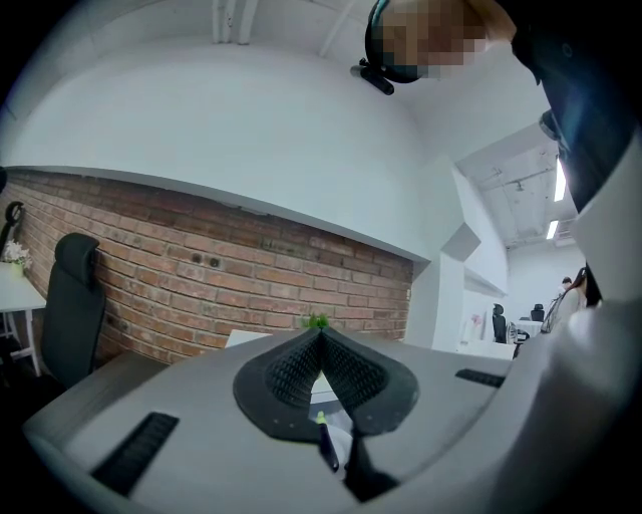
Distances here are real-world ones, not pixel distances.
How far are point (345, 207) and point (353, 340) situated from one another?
0.56 m

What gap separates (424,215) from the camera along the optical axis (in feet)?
2.69

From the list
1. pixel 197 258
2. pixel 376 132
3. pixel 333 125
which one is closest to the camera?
pixel 197 258

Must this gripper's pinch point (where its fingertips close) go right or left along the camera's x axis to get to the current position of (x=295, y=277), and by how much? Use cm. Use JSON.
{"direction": "left", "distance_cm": 10.7}

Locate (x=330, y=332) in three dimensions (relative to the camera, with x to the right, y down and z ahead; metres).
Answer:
(0.007, 0.054, 0.098)

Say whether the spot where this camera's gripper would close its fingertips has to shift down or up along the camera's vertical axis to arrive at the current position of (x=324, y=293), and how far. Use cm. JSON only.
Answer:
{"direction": "down", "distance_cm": 11.4}

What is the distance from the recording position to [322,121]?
23.80 inches

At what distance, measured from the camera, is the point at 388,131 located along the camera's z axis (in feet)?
2.71

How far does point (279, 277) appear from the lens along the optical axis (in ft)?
1.91

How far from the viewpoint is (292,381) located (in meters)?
0.07

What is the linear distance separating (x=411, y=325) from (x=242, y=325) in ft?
3.02

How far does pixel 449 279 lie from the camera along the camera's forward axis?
2.458 feet

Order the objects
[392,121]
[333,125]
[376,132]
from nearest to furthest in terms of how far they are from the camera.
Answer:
[333,125], [376,132], [392,121]

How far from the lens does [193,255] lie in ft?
1.52

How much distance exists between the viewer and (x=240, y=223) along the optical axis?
546mm

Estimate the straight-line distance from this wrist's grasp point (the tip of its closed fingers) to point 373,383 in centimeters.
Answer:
5.6

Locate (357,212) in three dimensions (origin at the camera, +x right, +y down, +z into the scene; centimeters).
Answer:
(15.7, -17.9, 60.4)

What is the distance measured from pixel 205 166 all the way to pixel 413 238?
980mm

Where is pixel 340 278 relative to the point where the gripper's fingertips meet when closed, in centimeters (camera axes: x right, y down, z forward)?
(8.8, 5.3, 57.6)

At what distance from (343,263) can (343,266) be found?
14mm

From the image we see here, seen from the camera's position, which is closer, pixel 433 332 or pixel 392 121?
pixel 433 332

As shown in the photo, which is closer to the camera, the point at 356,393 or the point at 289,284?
the point at 356,393

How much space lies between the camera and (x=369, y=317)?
725mm

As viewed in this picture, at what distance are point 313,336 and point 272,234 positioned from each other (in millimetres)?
549

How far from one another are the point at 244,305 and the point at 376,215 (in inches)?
26.21

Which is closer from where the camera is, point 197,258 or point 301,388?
point 301,388

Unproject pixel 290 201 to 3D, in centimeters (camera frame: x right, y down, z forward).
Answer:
(-10.1, -18.6, 49.7)
